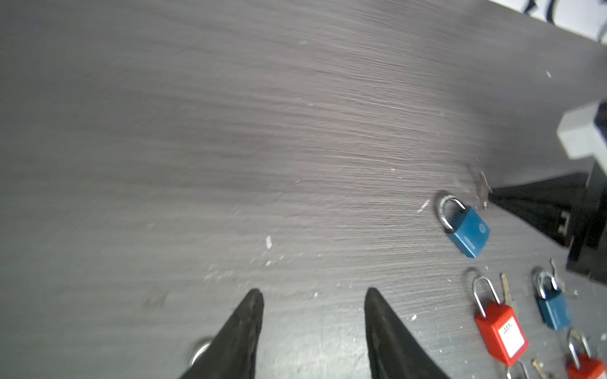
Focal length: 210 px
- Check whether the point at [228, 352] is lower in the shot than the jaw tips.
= yes
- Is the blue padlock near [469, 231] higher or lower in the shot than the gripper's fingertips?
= higher
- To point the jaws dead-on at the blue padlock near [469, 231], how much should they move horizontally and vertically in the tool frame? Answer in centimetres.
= right: 18.9, then down: 7.5
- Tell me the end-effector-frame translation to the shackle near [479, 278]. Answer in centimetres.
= right: 20.8, then down: 13.0, then forward: 11.9
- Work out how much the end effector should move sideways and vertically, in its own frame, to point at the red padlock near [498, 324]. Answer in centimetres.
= right: 20.9, then down: 15.2
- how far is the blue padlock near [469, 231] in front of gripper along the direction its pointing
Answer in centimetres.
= 13.6
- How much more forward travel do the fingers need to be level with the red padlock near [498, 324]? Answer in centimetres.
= 7.9
